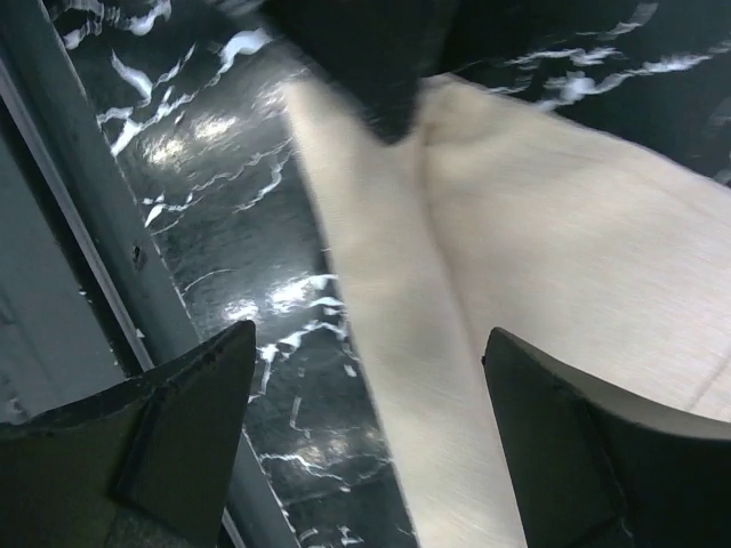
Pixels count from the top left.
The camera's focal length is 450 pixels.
depth reading for the point at (618, 17): 171 mm.
the point at (267, 392) camera distance: 218 mm.
the point at (595, 228) vs the point at (298, 478) nearer: The point at (595, 228).
the point at (362, 346) depth (from camera): 209 mm.
the point at (681, 314) camera depth: 193 mm.
dist the point at (569, 188) to the point at (595, 228): 21 mm.
Euclidean the point at (618, 17)–the point at (298, 478): 249 mm.
